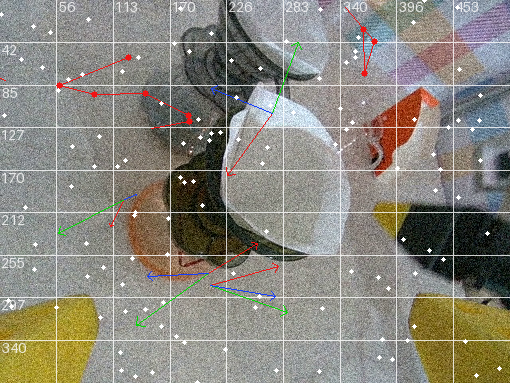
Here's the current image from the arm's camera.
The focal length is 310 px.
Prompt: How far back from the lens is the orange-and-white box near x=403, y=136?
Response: 568 millimetres

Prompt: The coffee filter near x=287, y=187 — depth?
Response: 238 millimetres

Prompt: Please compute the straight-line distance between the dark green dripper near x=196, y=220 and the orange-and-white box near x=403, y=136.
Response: 475 millimetres

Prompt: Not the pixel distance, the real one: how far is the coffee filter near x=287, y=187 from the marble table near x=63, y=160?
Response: 202 millimetres

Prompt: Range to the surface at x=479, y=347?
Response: 66 millimetres

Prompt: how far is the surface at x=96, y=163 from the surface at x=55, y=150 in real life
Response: 36 millimetres

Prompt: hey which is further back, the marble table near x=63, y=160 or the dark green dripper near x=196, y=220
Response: the marble table

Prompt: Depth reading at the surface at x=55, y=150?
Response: 277 millimetres

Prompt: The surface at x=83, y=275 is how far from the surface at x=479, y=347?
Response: 276 millimetres

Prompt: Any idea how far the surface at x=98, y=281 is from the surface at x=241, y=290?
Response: 153 millimetres

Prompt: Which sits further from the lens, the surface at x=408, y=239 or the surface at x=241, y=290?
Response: the surface at x=241, y=290

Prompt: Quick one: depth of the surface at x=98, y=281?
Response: 268 millimetres

